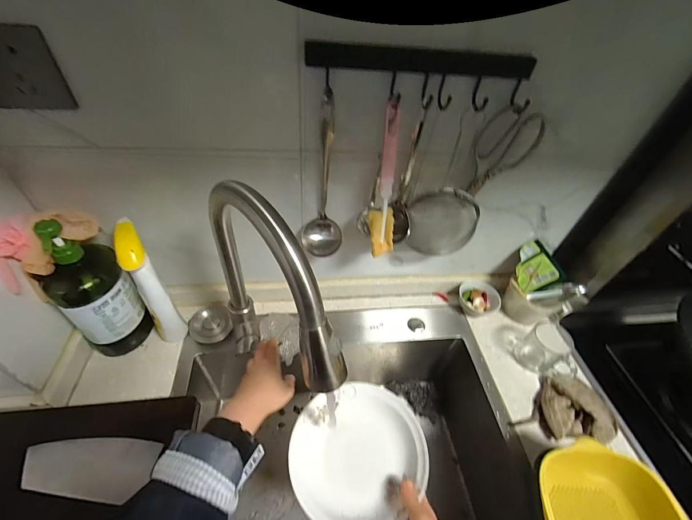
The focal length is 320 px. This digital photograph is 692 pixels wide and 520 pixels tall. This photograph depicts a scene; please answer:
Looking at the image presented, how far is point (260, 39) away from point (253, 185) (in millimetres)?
302

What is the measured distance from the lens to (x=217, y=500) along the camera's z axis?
0.298 meters

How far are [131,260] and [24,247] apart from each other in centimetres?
13.1

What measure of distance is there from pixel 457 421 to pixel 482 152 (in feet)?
1.788

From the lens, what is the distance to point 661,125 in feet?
1.671

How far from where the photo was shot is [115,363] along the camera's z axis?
1.878 feet

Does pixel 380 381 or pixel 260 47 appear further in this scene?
pixel 380 381

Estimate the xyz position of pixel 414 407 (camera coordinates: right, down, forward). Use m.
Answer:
(0.160, 0.344, 0.747)

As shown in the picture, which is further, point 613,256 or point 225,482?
point 613,256

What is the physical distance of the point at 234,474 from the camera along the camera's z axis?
12.51 inches

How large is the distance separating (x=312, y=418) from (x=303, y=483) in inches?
3.33

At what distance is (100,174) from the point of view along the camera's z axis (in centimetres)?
47.9

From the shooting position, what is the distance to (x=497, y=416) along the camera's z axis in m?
0.568

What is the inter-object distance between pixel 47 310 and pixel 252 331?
0.304 meters

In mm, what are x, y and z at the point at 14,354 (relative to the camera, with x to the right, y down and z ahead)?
(-451, 128, 434)

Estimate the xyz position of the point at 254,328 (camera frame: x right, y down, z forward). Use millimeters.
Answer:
(-164, 123, 577)

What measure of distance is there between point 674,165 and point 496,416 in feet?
1.672

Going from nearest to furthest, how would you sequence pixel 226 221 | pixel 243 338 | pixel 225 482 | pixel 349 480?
1. pixel 225 482
2. pixel 226 221
3. pixel 349 480
4. pixel 243 338

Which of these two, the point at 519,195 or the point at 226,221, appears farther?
the point at 519,195

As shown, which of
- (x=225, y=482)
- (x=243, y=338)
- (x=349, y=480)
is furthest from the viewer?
(x=243, y=338)

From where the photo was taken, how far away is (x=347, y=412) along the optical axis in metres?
0.511

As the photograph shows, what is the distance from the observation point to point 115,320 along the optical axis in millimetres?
516

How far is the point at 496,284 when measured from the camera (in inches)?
28.29
